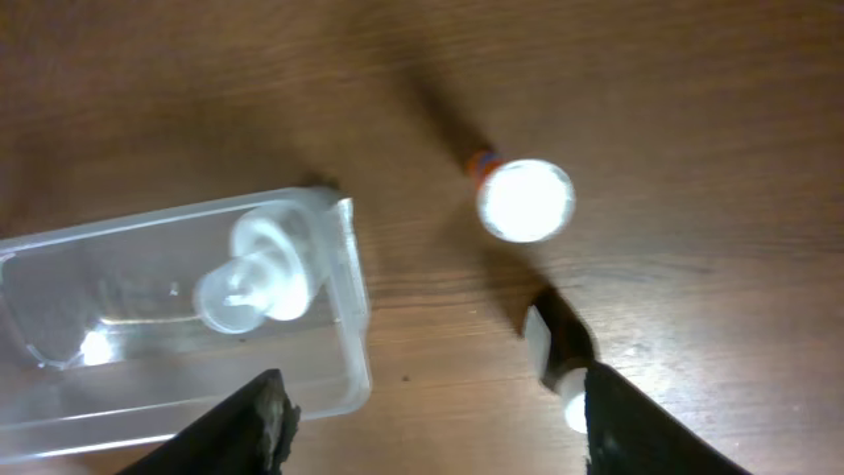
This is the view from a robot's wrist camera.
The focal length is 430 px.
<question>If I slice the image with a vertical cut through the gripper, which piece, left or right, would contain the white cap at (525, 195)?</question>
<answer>right</answer>
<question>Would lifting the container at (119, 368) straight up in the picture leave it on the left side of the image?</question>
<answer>yes</answer>
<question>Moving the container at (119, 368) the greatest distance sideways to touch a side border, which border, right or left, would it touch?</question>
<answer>right</answer>
